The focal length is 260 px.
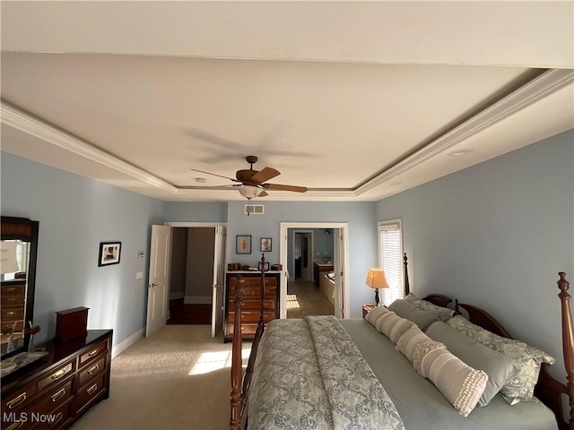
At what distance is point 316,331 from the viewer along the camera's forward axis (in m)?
2.70

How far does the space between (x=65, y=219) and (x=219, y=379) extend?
2.67 metres

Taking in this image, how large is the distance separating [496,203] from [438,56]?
75.3 inches

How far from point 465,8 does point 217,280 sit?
467 centimetres

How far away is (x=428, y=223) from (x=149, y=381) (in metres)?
4.08

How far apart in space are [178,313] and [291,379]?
4980 mm

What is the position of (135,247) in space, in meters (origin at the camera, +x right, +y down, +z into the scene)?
(-2.59, 0.56, 4.38)

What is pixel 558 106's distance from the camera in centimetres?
148

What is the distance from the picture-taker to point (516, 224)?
2146 millimetres

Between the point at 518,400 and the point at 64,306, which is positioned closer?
the point at 518,400

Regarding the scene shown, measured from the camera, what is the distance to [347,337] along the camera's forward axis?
8.48ft

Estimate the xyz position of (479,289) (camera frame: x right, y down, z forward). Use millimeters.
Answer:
(1899, 739, 2523)

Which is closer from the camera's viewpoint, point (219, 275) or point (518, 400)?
point (518, 400)

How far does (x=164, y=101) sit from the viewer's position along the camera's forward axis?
5.60 ft

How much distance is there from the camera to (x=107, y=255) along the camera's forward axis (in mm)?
3666

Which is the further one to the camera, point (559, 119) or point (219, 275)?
point (219, 275)

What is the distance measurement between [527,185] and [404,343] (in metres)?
1.67

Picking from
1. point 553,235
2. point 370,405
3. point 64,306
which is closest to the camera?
point 370,405

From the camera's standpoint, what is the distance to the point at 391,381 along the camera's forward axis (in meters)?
1.88

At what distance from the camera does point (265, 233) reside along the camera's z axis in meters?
5.02

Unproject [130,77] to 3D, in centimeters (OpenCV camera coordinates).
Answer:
(-89, -78, 146)

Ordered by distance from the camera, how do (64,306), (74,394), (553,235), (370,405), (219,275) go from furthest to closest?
(219,275)
(64,306)
(74,394)
(553,235)
(370,405)

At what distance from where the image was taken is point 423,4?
0.81 meters
